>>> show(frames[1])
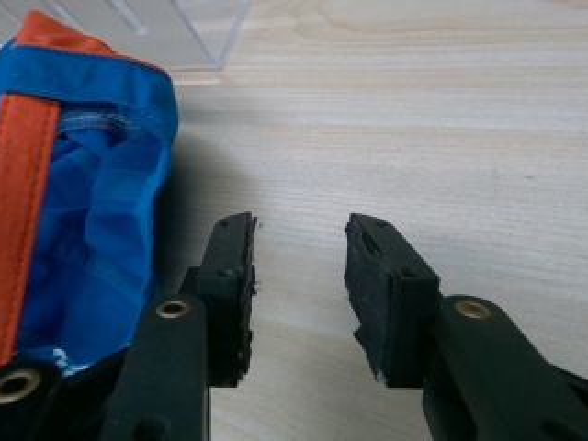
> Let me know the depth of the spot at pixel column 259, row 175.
16.8 centimeters
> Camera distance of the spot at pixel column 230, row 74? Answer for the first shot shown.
19.8 centimeters
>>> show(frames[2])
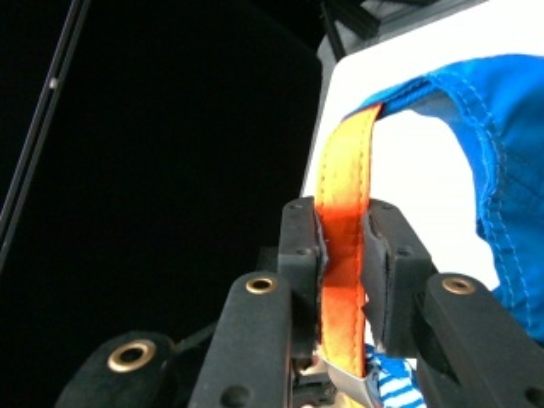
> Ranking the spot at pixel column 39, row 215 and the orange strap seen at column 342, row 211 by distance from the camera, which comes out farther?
the spot at pixel column 39, row 215
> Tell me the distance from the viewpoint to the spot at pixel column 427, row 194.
44.0 centimeters
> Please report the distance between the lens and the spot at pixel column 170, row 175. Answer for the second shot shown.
118.3 centimeters
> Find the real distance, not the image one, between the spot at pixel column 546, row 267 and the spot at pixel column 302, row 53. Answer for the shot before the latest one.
13.3 centimeters
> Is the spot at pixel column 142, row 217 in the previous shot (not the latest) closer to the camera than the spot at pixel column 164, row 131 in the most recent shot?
yes
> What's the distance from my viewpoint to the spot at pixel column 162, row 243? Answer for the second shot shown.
117.8 centimeters
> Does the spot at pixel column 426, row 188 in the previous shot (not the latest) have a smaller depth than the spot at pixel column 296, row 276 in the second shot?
no
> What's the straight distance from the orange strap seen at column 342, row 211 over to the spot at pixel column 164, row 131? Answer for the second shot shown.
114.9 centimeters
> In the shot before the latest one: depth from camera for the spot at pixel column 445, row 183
14.3 centimeters
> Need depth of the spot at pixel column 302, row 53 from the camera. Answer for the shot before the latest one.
18.8 centimeters
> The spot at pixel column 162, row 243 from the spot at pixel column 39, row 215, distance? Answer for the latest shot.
32.5 centimeters
